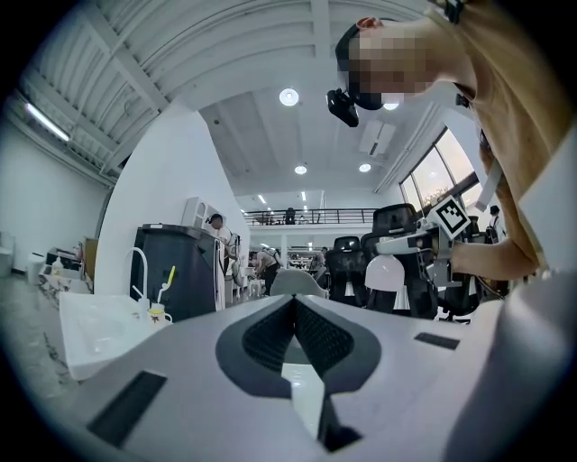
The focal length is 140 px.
Prompt: depth from camera for point (325, 169)
Reply in plain English.
Response: The depth is 6.04 m.

Prompt: Does the gap between the lens and point (334, 252) exceed 3 m? True or false?
Response: false

Prompt: For this image, determine the depth of point (297, 238). Reply in plain English.
Response: Roughly 6.46 m from the viewpoint.

Prompt: What's the distance from my viewpoint to point (224, 204)? Reply in plain English.
Response: Its depth is about 3.27 m.

Prompt: Point (183, 146): more than 4 m from the lens or not? True or false?
Response: false

Prompt: In the actual world, point (183, 146) is how far from point (334, 252)? Reply in plain English.
Response: Around 2.97 m.

Prompt: What's the z-distance of point (188, 268) from the camera? Reply in plain English.
Response: Roughly 0.77 m from the viewpoint.

Prompt: Depth of point (343, 125) from the viewer? Reply in plain English.
Response: Its depth is about 3.97 m.

